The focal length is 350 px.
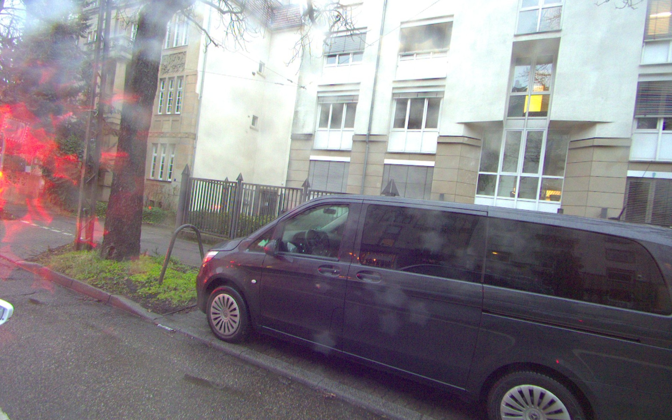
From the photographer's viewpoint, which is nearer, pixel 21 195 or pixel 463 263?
pixel 463 263

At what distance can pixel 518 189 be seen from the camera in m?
12.9

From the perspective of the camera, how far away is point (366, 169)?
49.5ft

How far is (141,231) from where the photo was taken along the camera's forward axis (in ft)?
22.1

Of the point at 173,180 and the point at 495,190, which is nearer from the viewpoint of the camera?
the point at 495,190

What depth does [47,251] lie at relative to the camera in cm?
745

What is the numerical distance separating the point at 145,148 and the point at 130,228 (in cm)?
150

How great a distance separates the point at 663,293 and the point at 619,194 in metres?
11.1

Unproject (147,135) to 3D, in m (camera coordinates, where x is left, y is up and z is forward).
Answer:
(3.71, 1.58, 6.74)

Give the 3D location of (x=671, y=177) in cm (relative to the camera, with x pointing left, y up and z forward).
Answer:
(-1022, 123, 1056)

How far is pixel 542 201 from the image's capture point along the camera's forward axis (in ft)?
41.3

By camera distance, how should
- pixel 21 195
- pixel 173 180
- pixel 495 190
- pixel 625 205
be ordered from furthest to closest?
pixel 173 180 → pixel 21 195 → pixel 495 190 → pixel 625 205

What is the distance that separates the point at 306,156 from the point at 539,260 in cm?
1459

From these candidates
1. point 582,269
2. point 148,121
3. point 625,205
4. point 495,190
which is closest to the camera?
point 582,269

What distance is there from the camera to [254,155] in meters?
25.5

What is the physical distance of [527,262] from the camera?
2.72 metres

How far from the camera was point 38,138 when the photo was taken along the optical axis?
17.9 metres

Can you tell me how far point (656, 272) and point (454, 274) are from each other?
1338 millimetres

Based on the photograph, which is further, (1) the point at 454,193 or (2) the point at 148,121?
(1) the point at 454,193

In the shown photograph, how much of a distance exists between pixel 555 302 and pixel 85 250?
7.90 meters

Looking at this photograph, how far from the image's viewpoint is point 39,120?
16.1m

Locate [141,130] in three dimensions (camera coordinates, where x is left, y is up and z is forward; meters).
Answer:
(3.72, 1.63, 6.57)

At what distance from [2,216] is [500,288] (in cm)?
1495
